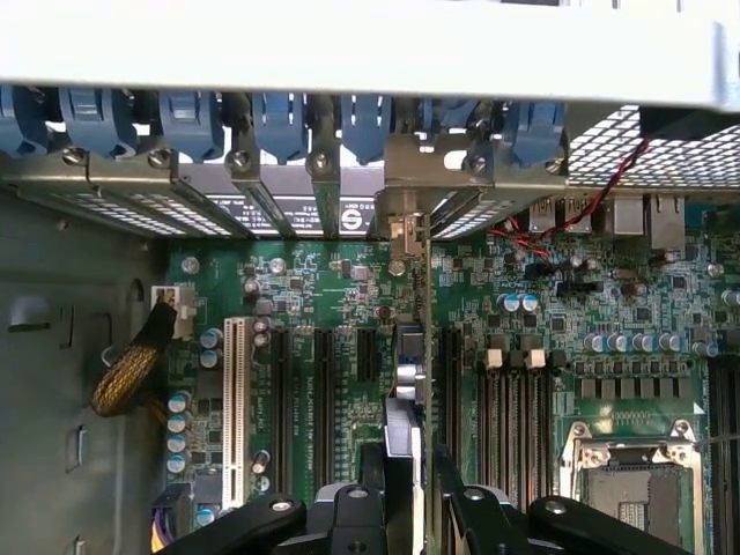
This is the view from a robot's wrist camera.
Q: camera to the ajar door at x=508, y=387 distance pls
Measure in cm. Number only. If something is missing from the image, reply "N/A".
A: N/A
Q: From where this photo was taken, how far away is the spot at pixel x=637, y=238 in cm? Number only.
A: 22
Q: From the viewpoint of this shot, is the blue clips at x=279, y=121 under 8 cm away? (Y/N)
If something is missing from the image, reply "N/A".
A: N
Q: At which pixel can you see the CPU socket, and how far away, in cm? If something is missing from the image, reply "N/A".
A: x=631, y=468, 23 cm
